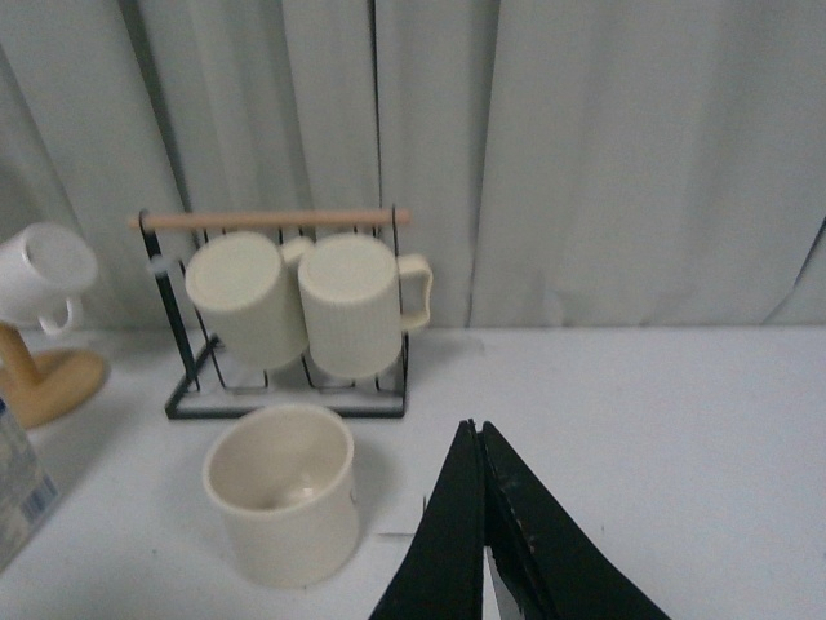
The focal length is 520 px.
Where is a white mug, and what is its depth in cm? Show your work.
Location: (47, 264)
Edge pixels: (49, 222), (49, 333)
Size in the image = 333 - 222 = 111 px
Actual size ≈ 9.8 cm
Distance = focal length · actual size / size in the image = 520 · 9.8 / 111 = 45.9 cm
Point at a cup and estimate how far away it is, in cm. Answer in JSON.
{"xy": [279, 470], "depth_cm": 38.5}
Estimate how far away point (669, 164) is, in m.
0.466
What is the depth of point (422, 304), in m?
0.458
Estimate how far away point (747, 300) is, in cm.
55.8
